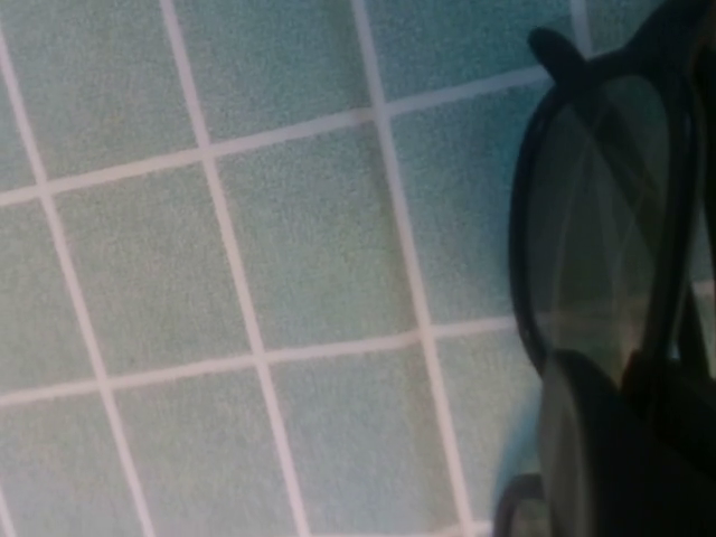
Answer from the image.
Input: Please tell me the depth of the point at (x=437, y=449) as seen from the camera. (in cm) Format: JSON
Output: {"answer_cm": 16.9}
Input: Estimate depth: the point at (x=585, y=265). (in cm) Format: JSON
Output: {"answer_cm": 15.3}
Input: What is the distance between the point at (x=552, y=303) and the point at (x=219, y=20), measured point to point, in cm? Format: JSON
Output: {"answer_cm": 10.1}
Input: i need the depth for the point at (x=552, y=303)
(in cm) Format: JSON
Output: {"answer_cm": 15.6}
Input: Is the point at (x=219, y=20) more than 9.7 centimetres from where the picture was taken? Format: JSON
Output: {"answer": true}
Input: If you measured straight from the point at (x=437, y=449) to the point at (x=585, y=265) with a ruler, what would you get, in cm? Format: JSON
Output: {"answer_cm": 5.7}
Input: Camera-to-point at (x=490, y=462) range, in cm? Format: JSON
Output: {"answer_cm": 16.7}
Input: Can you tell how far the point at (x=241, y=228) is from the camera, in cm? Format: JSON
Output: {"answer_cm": 16.7}
